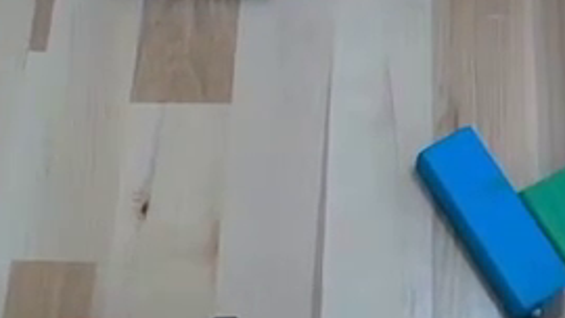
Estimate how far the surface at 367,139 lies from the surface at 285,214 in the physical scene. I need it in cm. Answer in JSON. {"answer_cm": 4.8}
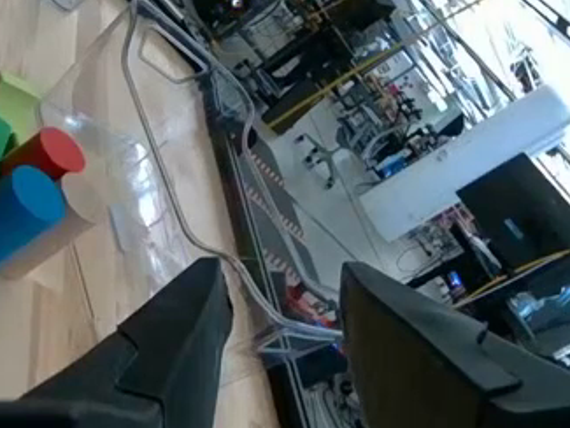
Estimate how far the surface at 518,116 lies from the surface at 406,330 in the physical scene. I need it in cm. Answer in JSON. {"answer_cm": 459.2}
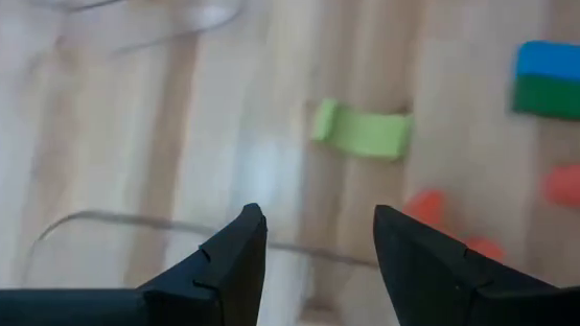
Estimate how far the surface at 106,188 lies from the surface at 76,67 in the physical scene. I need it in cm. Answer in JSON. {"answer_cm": 11.1}
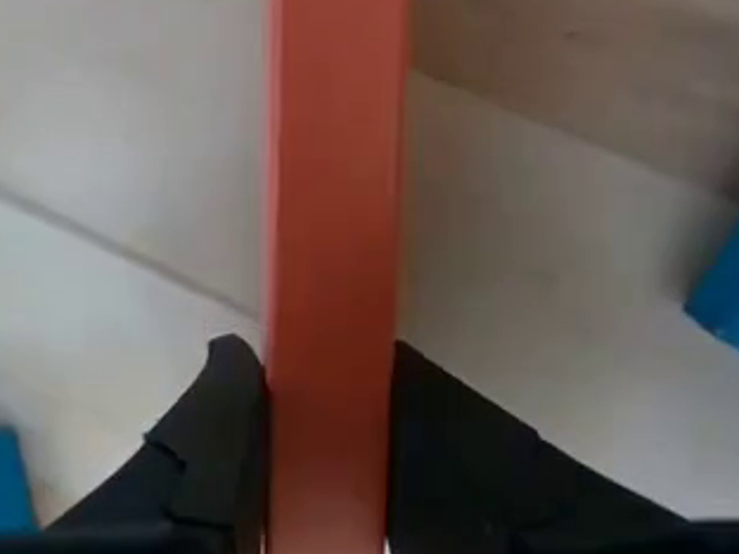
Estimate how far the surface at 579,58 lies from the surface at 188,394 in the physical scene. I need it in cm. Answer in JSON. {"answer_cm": 6.9}
